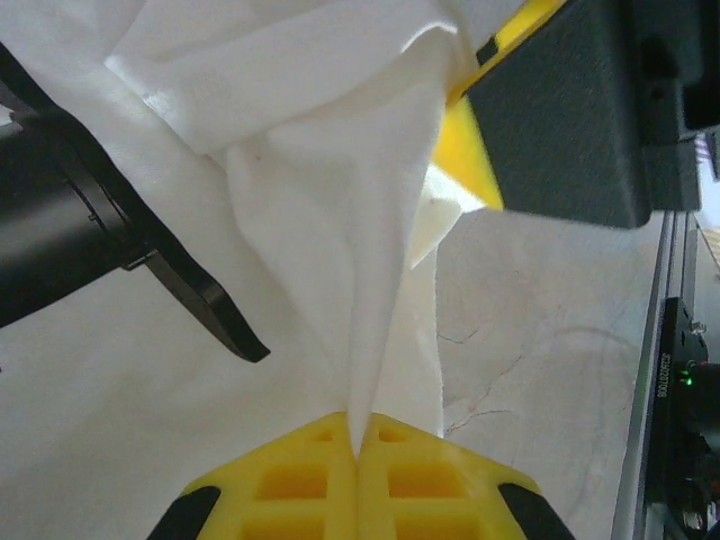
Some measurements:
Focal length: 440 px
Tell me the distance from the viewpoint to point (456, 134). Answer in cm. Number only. 12.0
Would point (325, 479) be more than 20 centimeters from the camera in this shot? No
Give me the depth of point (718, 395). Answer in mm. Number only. 302
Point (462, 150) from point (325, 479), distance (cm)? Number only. 9.2
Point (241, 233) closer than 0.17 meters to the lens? Yes
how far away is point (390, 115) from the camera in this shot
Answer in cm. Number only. 12.3
